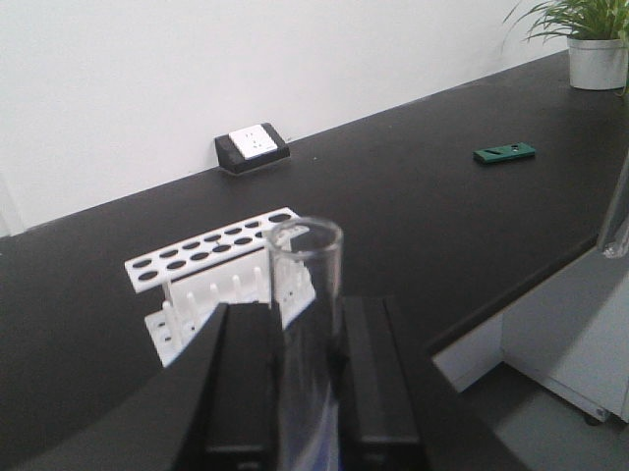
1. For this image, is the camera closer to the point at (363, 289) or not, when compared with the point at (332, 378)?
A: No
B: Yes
A
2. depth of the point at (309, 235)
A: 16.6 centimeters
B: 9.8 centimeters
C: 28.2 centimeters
B
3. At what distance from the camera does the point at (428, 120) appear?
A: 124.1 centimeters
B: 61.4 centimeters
A
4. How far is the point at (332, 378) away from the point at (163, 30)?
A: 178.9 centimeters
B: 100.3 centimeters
B
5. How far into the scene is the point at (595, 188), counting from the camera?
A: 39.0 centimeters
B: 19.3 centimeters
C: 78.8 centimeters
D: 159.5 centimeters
C
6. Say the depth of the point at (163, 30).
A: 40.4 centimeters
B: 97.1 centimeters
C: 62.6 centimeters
B
